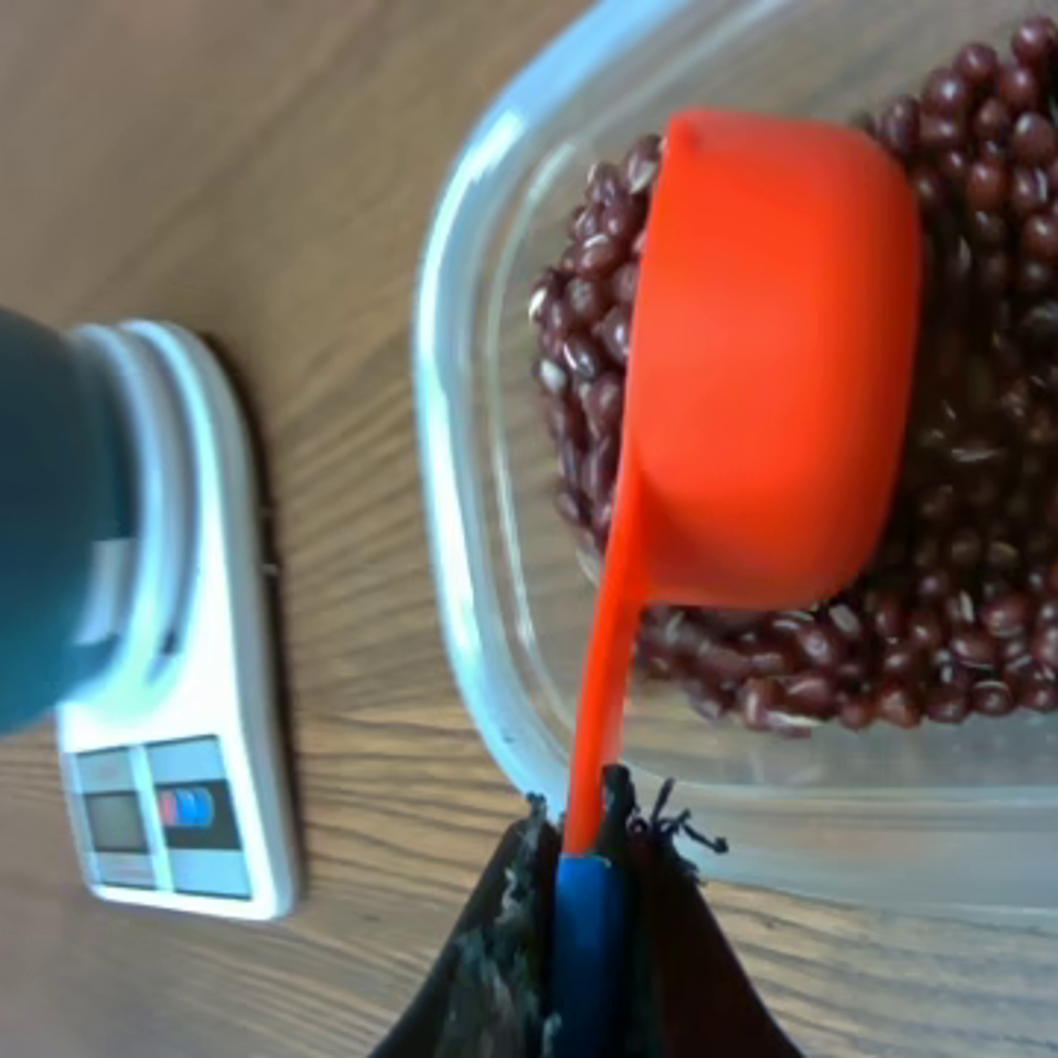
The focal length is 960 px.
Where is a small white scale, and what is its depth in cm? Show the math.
Position in the image: (174, 777)
Edges: (128, 324), (190, 909)
Span in pixels = √((190 - 128)² + (909 - 324)²) = 588 px
Real span ≈ 21.0 cm
Depth = focal length · real span / span in pixels = 960 · 21.0 / 588 = 34.3 cm
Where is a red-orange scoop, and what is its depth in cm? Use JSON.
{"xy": [783, 251], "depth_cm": 9.9}
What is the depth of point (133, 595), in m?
0.312
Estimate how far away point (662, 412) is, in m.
0.099
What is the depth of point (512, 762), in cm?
13.6
